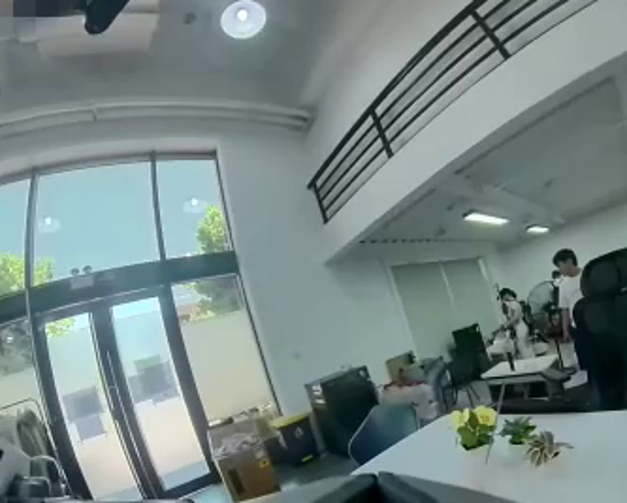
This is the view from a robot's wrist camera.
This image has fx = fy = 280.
Determine whether the point at (330, 405) is positioned at a distance of less than 3.3 m from the camera. Answer yes or no.
Answer:
Yes.
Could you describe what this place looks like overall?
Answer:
It is a bright, high-ceilinged indoor space with white walls, tall windows and glass doors on the left, and a railed upper level on the right. A white table with small plants is in the foreground, with chairs, boxes and desks beyond it. A couple of people are in the background on the right.
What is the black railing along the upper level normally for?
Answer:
Keeping people from falling
what's the real distance the point seen at (477, 458) to the point at (456, 349)
Answer:
4.53 m.
what is distance of the point at (145, 441) to the camera
Answer:
2.53 m.
Say the depth of the point seen at (477, 458).
Answer:
0.40 m.
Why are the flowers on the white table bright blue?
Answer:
The flowers on the table are actually yellow, not blue.
